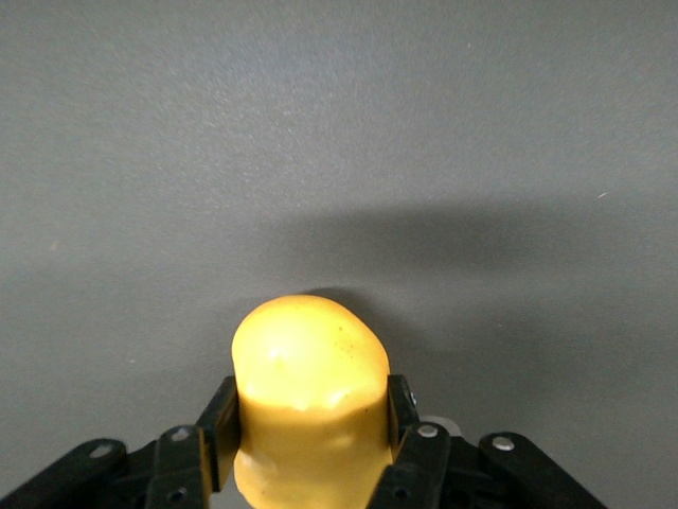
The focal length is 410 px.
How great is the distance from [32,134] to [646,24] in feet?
0.793

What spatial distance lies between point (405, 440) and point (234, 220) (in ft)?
0.350

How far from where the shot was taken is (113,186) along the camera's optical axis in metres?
0.168

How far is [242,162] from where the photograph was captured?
0.541ft

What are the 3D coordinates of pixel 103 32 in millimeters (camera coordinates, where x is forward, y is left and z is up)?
(158, 93, 88)

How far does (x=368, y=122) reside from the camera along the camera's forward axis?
16.0 centimetres

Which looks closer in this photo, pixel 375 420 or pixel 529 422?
pixel 375 420

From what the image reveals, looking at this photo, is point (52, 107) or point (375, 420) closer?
point (375, 420)

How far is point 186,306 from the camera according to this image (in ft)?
0.578

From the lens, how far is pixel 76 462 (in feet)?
0.332

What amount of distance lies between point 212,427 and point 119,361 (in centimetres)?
8.5

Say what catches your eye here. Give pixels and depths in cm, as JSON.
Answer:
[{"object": "potato", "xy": [307, 392], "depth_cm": 13.4}]

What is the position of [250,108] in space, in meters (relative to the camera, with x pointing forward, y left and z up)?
(0.161, 0.036, 0.059)

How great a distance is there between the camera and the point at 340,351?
0.459 feet

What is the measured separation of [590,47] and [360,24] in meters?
0.087

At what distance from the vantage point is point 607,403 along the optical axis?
0.177 m

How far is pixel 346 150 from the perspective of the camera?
0.533 ft
